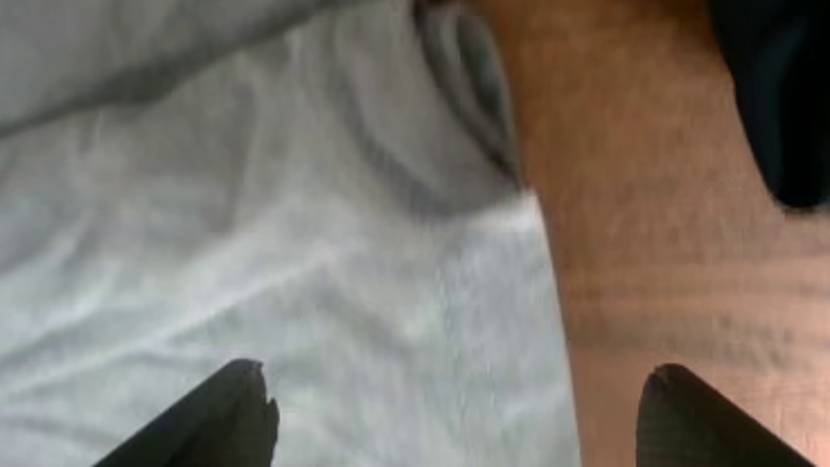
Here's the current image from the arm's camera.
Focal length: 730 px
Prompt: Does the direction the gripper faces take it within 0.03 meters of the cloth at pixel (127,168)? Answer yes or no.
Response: no

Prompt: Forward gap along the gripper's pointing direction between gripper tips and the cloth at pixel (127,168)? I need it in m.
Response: 0.062 meters

